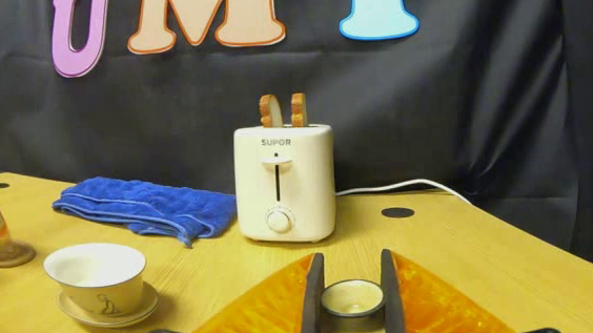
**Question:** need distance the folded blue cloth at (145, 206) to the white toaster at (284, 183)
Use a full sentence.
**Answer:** The distance of the folded blue cloth at (145, 206) from the white toaster at (284, 183) is about 252 mm.

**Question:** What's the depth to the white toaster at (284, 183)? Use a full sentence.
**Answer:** Relative to the camera, the white toaster at (284, 183) sits at a depth of 445 mm.

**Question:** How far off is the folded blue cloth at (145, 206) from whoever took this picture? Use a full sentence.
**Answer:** Along the camera's viewing axis, the folded blue cloth at (145, 206) is 521 mm out.

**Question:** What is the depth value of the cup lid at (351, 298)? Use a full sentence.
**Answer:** The cup lid at (351, 298) has a depth from the camera of 123 mm.

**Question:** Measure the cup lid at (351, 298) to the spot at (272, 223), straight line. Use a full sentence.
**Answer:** As the crow flies, the cup lid at (351, 298) to the spot at (272, 223) is 328 mm.

